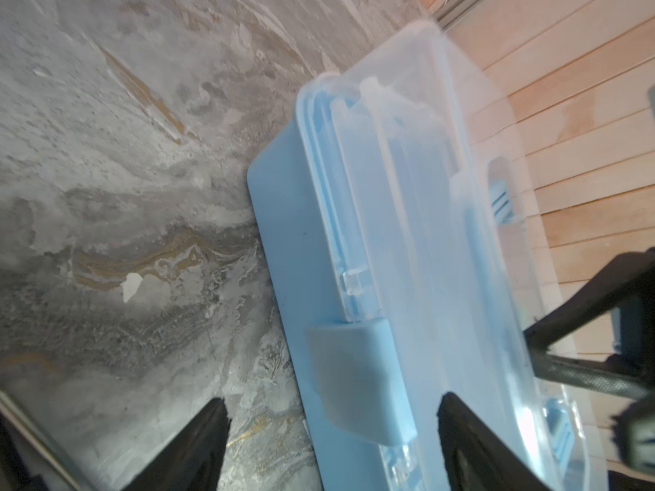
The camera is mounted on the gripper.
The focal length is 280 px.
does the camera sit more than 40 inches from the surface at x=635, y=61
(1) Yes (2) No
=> (2) No
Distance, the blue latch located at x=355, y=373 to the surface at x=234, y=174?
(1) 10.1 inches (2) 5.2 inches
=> (2) 5.2 inches
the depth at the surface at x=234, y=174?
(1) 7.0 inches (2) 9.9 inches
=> (1) 7.0 inches
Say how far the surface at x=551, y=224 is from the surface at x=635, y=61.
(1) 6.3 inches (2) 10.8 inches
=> (2) 10.8 inches
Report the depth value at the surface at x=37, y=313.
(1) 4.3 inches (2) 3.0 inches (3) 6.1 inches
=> (1) 4.3 inches
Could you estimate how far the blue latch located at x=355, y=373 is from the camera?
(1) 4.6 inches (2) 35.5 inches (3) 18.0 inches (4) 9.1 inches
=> (1) 4.6 inches
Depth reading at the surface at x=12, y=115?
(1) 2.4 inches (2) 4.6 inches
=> (2) 4.6 inches
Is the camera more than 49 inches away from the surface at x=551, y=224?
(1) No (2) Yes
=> (1) No
